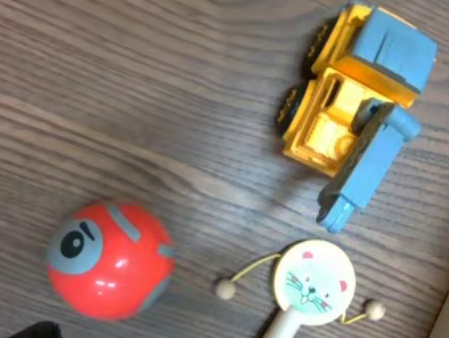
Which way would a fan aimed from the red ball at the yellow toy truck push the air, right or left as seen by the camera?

Right.

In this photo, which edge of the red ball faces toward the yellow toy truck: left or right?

Right.

